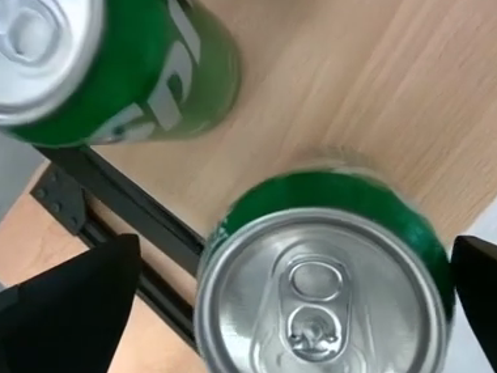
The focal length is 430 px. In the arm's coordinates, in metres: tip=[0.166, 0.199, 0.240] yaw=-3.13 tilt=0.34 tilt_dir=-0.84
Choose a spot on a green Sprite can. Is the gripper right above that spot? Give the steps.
Green Sprite can: at (323, 304)
Going straight down, the gripper lands at: (290, 262)
Error right in the image ≈ 0.010 m
Error up in the image ≈ -0.003 m
Image right, in the arm's axes = (cos(yaw), sin(yaw)) = (cos(-3.13), sin(-3.13)) = (-1.000, -0.012)
Image up, in the arm's axes = (-sin(yaw), cos(yaw)) = (0.012, -1.000)
Move = error right × image right + error up × image up = 0.010 × (-1.000, -0.012) + (-0.003) × (0.012, -1.000) = (-0.010, 0.003) m
New position = tip + move = (0.166, 0.199) + (-0.010, 0.003) = (0.156, 0.202) m
Distance to move = √((-0.010)² + 0.003²) = 0.010 m
Lined up (within 0.02 m)? 0.010 < 0.02, so yes
